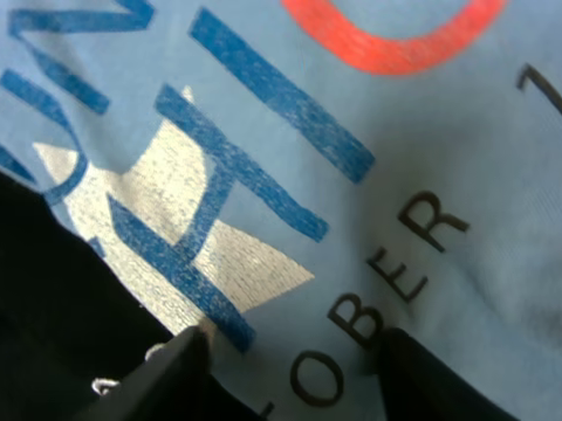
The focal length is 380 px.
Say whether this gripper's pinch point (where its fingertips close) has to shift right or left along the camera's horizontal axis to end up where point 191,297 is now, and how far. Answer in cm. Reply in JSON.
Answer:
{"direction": "left", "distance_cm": 2.6}

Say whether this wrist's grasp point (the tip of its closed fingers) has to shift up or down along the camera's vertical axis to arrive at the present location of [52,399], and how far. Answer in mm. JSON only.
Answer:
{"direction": "down", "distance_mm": 20}

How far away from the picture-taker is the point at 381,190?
9.0cm

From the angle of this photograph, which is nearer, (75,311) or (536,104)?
(536,104)

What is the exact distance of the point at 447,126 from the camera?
0.088 meters

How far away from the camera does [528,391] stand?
0.293 feet

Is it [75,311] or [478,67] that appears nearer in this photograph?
[478,67]

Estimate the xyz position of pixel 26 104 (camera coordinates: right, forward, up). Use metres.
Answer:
(-0.067, 0.101, 0.028)

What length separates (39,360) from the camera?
0.110 metres

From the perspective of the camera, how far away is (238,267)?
9.6 cm

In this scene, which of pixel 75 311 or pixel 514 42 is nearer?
pixel 514 42

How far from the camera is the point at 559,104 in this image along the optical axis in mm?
84

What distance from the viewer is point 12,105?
101 millimetres

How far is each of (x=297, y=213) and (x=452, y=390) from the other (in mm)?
48

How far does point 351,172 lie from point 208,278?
0.145ft

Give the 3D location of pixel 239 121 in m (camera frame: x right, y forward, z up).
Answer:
(-0.010, 0.093, 0.022)

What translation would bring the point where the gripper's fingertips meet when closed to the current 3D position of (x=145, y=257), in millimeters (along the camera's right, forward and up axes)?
(-37, 4, 22)

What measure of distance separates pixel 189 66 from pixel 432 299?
0.271ft

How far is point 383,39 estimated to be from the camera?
0.087m

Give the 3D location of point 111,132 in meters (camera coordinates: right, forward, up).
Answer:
(-0.043, 0.098, 0.020)

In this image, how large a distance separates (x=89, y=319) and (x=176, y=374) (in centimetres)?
4.7

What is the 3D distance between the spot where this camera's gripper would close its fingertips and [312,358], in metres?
0.006

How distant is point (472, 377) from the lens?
9.1cm

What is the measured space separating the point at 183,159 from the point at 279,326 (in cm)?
4.9

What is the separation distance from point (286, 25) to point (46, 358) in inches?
4.40
